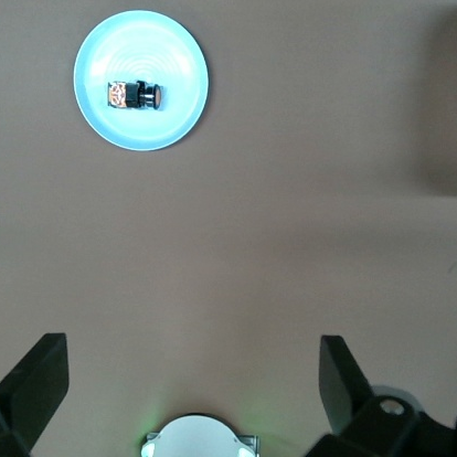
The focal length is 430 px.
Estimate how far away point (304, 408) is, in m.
0.695
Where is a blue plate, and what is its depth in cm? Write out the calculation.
Location: (135, 45)
Endpoints: (141, 11), (141, 149)
Span in pixels = 149 - 11 = 138 px
Actual span ≈ 18.3 cm
Distance from the camera = focal length × actual span / span in pixels = 430 × 18.3 / 138 = 57.0 cm
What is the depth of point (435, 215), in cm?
61.5
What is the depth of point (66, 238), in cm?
65.4
